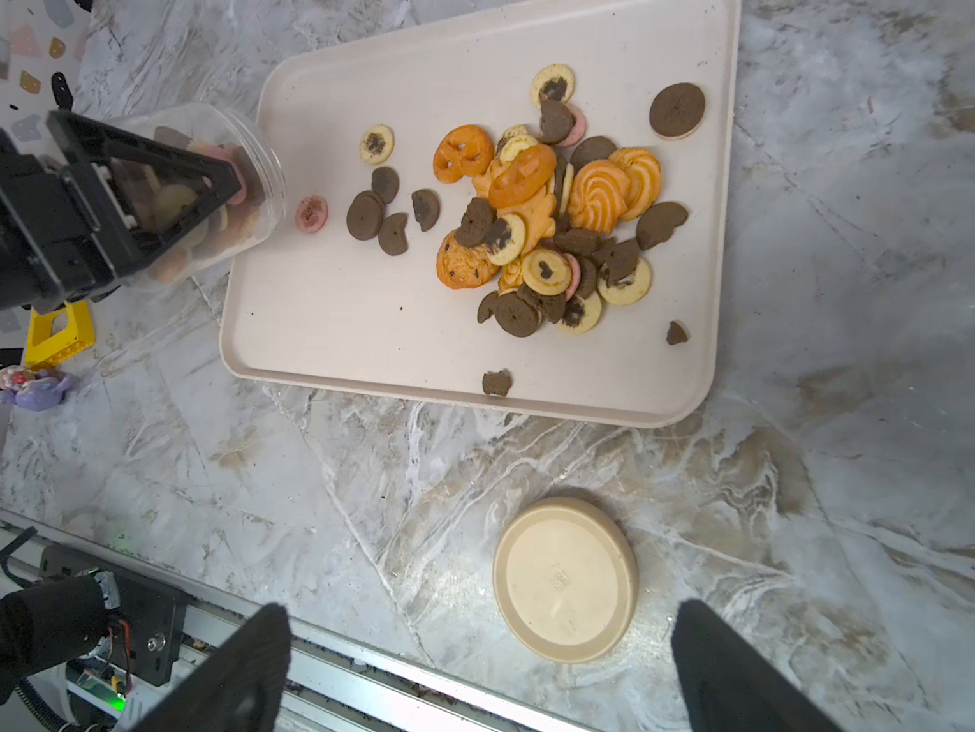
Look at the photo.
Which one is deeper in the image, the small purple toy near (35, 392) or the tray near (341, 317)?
The small purple toy
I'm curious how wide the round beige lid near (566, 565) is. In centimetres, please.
8.1 cm
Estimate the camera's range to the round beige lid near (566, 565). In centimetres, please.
24.5 cm
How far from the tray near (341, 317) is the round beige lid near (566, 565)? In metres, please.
0.235 m
